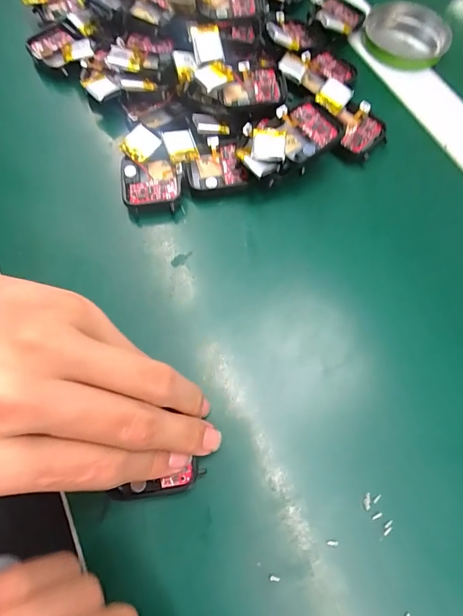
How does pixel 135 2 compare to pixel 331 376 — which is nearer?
pixel 135 2

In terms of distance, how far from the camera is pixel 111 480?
0.129m

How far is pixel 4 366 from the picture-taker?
0.108m

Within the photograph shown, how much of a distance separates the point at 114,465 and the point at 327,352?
1.762 ft

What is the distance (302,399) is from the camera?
632 millimetres

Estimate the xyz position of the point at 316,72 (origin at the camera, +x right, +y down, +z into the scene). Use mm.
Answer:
(63, -173, 262)

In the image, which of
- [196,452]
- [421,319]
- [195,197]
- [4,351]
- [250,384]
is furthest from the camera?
[250,384]

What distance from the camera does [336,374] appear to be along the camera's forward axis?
624 millimetres

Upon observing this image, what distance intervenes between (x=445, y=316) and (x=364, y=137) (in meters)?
0.425

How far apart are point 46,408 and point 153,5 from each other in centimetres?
28.1

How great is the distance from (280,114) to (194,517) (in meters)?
0.230

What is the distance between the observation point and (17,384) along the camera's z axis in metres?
0.108

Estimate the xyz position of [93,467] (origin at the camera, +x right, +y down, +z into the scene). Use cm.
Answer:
(-4.8, 5.5, 12.4)

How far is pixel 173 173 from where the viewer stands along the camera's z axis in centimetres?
22.4

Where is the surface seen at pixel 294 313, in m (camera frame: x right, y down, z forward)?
(0.107, 0.010, 0.612)

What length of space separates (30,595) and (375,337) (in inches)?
22.66

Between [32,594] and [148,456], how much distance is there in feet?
0.176

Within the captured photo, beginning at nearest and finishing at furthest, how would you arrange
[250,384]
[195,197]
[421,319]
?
[195,197]
[421,319]
[250,384]

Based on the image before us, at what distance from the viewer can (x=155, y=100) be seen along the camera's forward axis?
24.2cm

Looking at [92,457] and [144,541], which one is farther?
[144,541]

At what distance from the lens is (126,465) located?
13.3 centimetres

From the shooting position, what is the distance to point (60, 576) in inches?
5.00

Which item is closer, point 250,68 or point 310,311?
point 250,68
